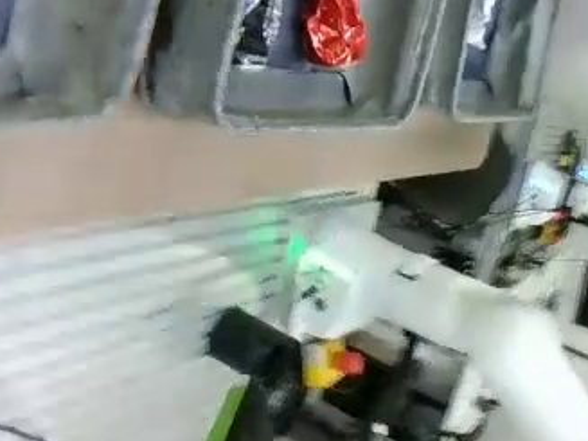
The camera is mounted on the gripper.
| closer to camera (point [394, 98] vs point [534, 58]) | Point [394, 98]. |
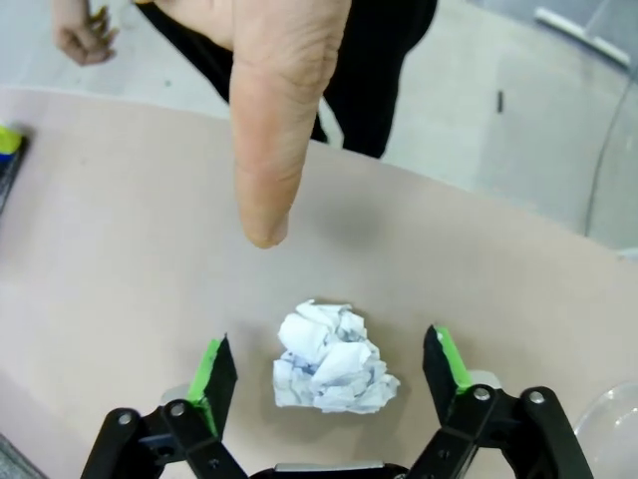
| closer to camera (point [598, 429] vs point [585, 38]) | Point [598, 429]. |
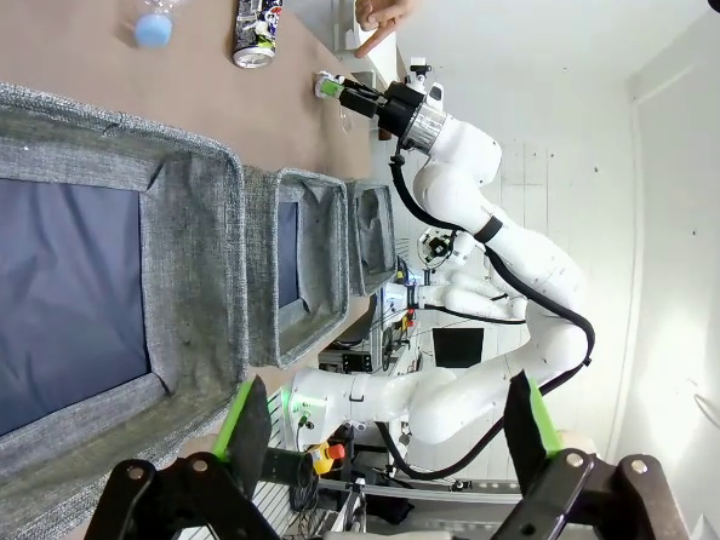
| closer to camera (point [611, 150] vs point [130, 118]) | Point [130, 118]. |
